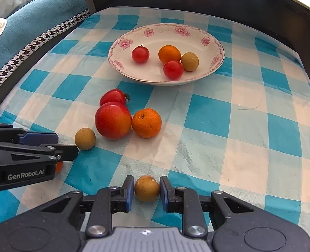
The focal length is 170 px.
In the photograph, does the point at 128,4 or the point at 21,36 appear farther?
the point at 128,4

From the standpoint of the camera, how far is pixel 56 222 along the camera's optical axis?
0.05 meters

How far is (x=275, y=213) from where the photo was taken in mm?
127

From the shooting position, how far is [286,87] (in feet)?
0.72

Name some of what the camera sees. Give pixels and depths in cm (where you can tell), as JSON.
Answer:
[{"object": "brown longan", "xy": [146, 188], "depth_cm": 12.7}, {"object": "blue sofa", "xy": [19, 25]}]

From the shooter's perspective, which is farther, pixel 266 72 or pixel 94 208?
pixel 266 72

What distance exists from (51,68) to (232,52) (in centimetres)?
36.1

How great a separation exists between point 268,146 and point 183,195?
0.476 ft

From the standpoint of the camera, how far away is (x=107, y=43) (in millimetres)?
323

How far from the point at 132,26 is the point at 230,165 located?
0.36 metres

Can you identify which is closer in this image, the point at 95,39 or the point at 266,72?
the point at 266,72

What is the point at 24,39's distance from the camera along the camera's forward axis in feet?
0.83

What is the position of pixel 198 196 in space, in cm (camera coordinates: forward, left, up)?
(8.6, -2.4, -3.8)

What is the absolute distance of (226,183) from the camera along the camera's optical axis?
0.514 ft

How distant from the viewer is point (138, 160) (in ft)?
0.59

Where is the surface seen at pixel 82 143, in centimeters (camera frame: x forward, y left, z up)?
(18.0, 8.2, -1.9)

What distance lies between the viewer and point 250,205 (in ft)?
0.22

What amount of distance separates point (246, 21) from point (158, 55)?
0.23 metres
